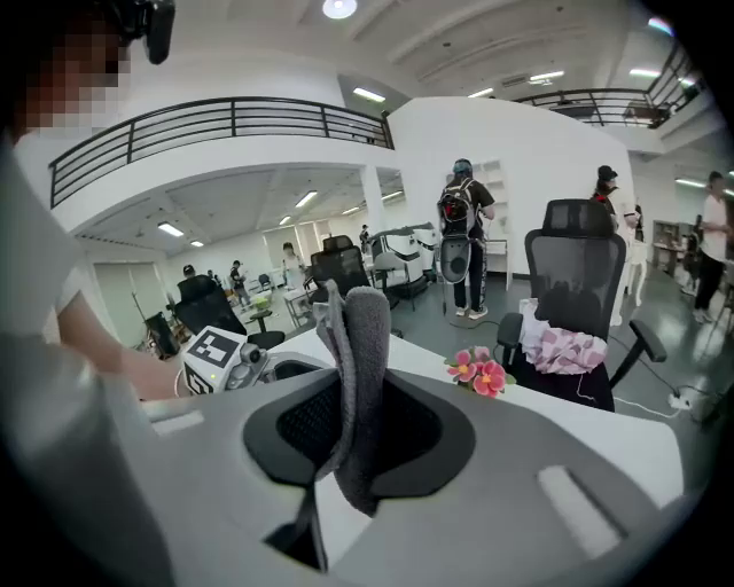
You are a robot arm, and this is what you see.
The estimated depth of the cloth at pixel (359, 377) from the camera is 0.08 m.
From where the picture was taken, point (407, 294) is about 2.52 m away.
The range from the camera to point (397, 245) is 2.49 m.
